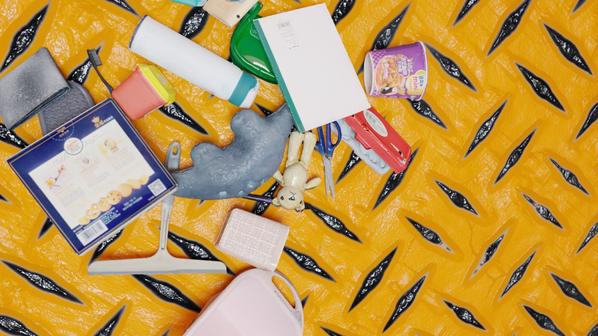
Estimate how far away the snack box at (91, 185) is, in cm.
67.8
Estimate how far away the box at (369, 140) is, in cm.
84.2
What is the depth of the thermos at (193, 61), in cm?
74.8
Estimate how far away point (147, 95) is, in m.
0.688
